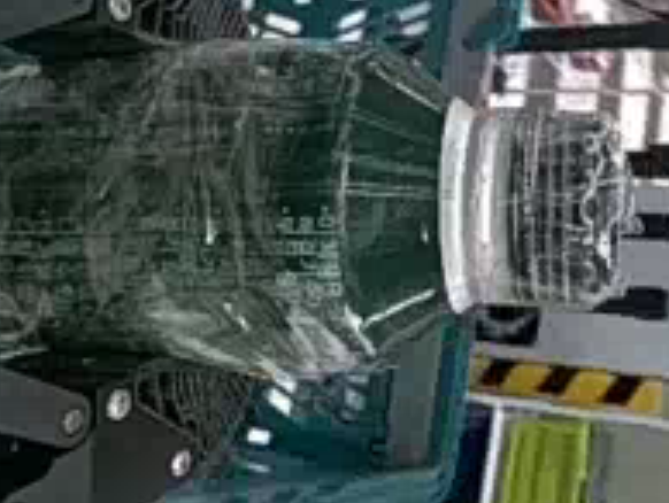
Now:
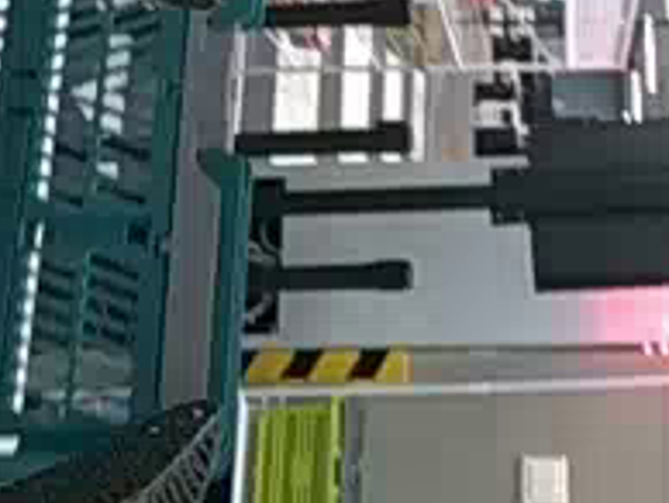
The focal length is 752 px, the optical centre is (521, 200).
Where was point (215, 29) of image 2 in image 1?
[471, 50]
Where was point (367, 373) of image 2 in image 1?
[618, 400]
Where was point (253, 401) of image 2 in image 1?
[508, 410]
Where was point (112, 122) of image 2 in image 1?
hidden
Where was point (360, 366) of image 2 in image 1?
[612, 392]
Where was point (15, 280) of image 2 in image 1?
hidden
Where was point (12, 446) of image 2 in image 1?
[265, 438]
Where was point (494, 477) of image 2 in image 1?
out of view
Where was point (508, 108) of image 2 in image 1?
out of view
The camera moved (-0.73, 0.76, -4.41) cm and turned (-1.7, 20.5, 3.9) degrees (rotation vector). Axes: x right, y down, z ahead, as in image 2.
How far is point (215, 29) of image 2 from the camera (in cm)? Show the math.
Same point in image 1: (471, 50)
Lens distortion: small
Corrected for the turn = (471, 50) rotated by (1.7, -20.5, -3.9) degrees = (168, 25)
Disparity in x = 168 - 215 = -47 px
Pixels from centre = 168 - 521 = -353 px
Depth = (focal length × move right - pixels from centre × move ahead) / disparity = (752 × (-0.73) - (-353) × (-4.41)) / (-47) = (-548.96 - 1556.73) / (-47) = -2105.69 / (-47) = 44.8 cm
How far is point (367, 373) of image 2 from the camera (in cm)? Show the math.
Same point in image 1: (618, 400)
Lens distortion: small
Corrected for the turn = (618, 400) rotated by (1.7, -20.5, -3.9) degrees = (359, 381)
Disparity in x = 359 - 367 = -8 px, too small to triangulate
Depth ≈ 212.0 cm
